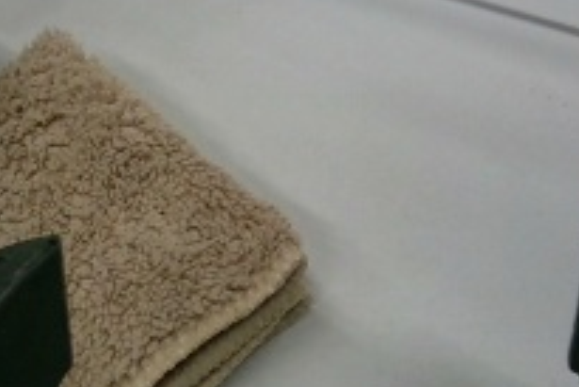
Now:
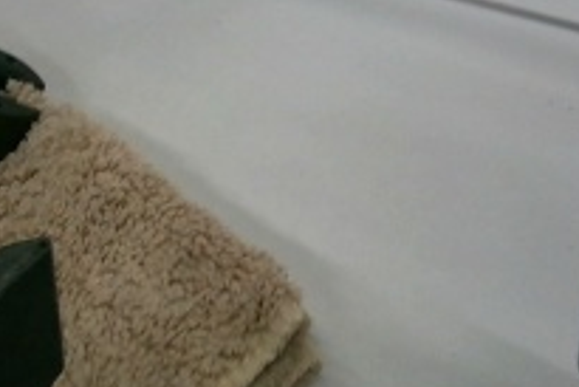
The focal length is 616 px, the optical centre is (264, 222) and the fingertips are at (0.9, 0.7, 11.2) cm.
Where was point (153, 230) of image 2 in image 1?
[175, 183]
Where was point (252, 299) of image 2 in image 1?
[260, 244]
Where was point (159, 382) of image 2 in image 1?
[172, 304]
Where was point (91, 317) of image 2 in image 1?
[117, 253]
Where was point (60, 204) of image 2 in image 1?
[86, 159]
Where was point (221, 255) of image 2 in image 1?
[235, 207]
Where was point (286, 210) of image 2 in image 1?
[291, 171]
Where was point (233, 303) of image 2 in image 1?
[243, 247]
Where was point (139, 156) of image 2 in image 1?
[162, 117]
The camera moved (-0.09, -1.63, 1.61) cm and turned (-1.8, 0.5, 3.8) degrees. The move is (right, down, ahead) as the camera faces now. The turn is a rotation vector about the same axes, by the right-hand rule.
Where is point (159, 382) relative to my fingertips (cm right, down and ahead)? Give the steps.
Match in image 1: (172, 304)
Lens distortion: small
Corrected for the turn = (172, 304) rotated by (1.8, -0.5, -3.8) degrees = (172, 291)
Disparity in y = 291 − 382 = -91 px
Pixels from centre = 291 − 222 = 69 px
Depth = (focal length × move down − pixels from centre × move ahead) ÷ disparity = (616 × (-1.63) − 69 × 1.61) ÷ (-91) = (-1004.08 − 111.09) ÷ (-91) = -1115.17 ÷ (-91) = 12.3 cm
Right of the camera = (x − centre x) × depth ÷ focal length = (159 − 264) × 12.3 ÷ 616 = -2.1 cm
Down from the camera = (y − centre y) × depth ÷ focal length = (382 − 222) × 12.3 ÷ 616 = 3.2 cm
From the fingertips = (right, down, depth) − fingertips = (-2.1, 3.2, 12.3) − (0.9, 0.7, 11.2) = (-3.0, 2.5, 1.1) cm
Between the fingers? no
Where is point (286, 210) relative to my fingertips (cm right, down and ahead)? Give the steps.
Match in image 1: (291, 171)
Lens distortion: small
Corrected for the turn = (291, 171) rotated by (1.8, -0.5, -3.8) degrees = (282, 150)
Disparity in y = 150 − 210 = -60 px
Pixels from centre = 150 − 222 = -72 px
Depth = (focal length × move down − pixels from centre × move ahead) ÷ disparity = (616 × (-1.63) − (-72) × 1.61) ÷ (-60) = (-1004.08 − (-115.92)) ÷ (-60) = -888.16 ÷ (-60) = 14.8 cm
Right of the camera = (x − centre x) × depth ÷ focal length = (286 − 264) × 14.8 ÷ 616 = 0.5 cm
Down from the camera = (y − centre y) × depth ÷ focal length = (210 − 222) × 14.8 ÷ 616 = -0.3 cm
From the fingertips = (right, down, depth) − fingertips = (0.5, -0.3, 14.8) − (0.9, 0.7, 11.2) = (-0.4, -1.0, 3.6) cm
Between the fingers? no
